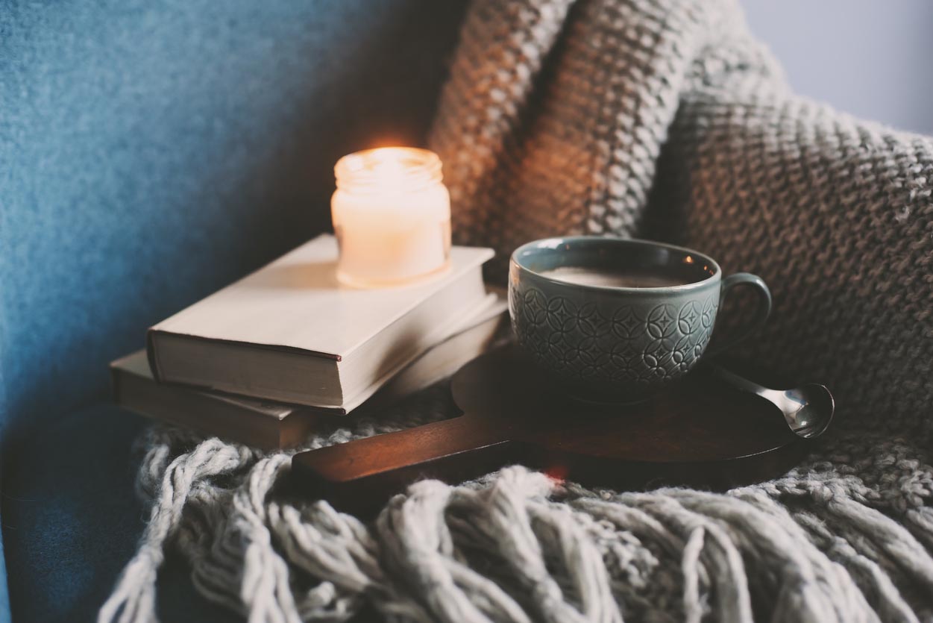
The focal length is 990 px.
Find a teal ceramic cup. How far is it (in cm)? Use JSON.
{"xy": [617, 315], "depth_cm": 48.5}
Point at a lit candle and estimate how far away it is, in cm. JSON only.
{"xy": [390, 215], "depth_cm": 57.7}
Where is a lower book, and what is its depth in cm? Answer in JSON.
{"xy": [292, 416], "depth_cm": 51.7}
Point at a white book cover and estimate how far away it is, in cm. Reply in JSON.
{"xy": [309, 301], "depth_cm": 56.3}
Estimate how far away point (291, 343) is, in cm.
50.7
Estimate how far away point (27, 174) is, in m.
0.568
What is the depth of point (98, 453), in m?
0.555
